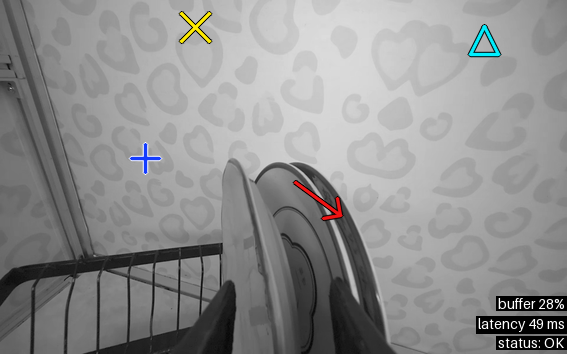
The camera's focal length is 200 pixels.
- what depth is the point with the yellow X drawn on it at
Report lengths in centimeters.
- 28.6 cm.
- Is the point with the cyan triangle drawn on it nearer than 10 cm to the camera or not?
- No.
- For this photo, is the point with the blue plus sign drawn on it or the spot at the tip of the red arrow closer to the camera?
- The spot at the tip of the red arrow.
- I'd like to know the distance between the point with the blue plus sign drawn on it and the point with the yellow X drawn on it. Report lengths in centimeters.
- 23.5 cm.
